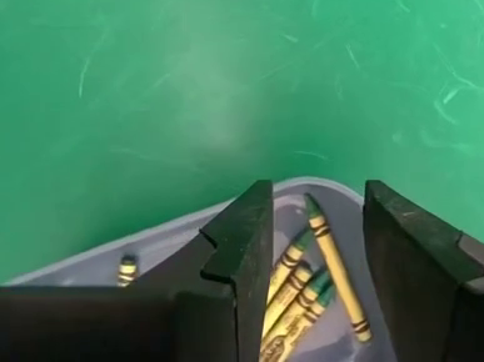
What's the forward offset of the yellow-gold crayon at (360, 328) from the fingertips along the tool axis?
8.6cm

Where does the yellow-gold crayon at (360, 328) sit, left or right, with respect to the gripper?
Right

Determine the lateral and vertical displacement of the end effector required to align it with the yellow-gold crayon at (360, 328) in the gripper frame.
3.3cm right, 13.4cm down

